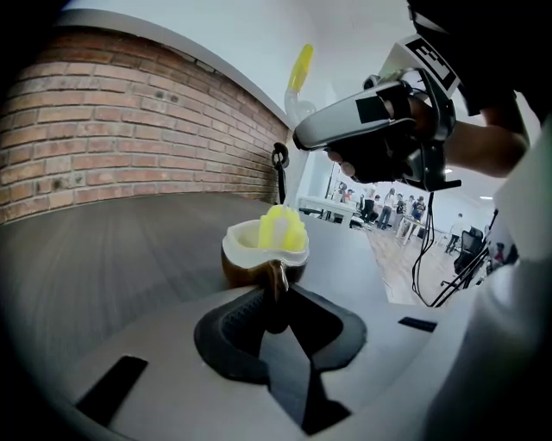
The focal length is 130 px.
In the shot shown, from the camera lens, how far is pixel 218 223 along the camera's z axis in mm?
310

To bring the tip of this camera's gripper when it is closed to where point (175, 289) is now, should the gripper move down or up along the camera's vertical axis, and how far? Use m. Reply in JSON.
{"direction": "down", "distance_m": 0.026}

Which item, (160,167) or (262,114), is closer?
(160,167)

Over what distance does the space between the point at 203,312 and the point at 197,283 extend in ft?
0.130

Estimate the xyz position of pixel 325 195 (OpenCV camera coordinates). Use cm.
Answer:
(89.9, -43.0, 235.3)

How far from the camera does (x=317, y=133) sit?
0.283 feet

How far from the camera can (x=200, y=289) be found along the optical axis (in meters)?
0.123

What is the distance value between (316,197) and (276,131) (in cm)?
98.9

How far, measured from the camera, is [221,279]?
0.481 feet

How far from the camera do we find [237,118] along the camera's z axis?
2.219 feet

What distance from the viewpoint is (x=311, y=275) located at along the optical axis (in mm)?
185

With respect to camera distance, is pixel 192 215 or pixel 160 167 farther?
pixel 160 167

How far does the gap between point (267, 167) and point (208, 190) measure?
59.8 centimetres

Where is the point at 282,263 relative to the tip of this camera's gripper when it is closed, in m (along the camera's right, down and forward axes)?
(-0.004, -0.014, -0.003)

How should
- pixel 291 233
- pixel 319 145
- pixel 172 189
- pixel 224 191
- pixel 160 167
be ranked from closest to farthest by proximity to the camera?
pixel 319 145 → pixel 291 233 → pixel 160 167 → pixel 172 189 → pixel 224 191

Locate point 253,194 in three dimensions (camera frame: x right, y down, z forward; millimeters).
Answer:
(-199, -193, 1038)

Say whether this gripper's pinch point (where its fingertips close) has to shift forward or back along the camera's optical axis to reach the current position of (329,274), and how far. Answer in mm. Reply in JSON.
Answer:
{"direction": "forward", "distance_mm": 81}

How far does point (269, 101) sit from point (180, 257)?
1.006m

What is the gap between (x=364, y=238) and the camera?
1.285ft

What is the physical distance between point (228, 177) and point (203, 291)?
779mm

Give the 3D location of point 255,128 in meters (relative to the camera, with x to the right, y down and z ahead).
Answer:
(-0.160, -0.650, 0.836)

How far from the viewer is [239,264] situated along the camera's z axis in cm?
11.4

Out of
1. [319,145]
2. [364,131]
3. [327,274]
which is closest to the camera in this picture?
[364,131]

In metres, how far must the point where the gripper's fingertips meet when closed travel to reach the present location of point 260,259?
0.028

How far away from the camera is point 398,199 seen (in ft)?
10.462

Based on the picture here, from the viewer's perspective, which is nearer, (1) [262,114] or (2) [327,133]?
(2) [327,133]

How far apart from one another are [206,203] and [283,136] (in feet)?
3.523
